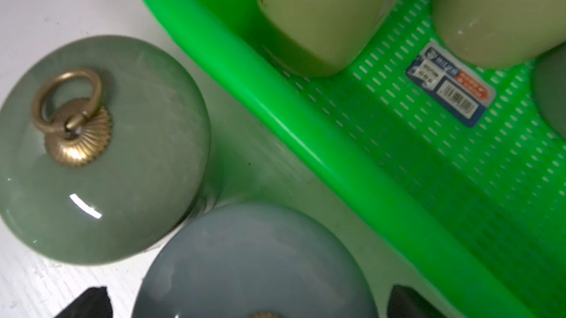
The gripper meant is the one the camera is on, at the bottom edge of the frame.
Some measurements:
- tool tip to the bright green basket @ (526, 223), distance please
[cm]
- 19.2 centimetres
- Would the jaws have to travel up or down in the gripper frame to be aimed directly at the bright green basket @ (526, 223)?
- down
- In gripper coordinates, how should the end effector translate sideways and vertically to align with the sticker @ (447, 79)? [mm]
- 137 millimetres right and 29 millimetres up
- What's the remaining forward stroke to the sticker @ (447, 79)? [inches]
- 5.3 inches
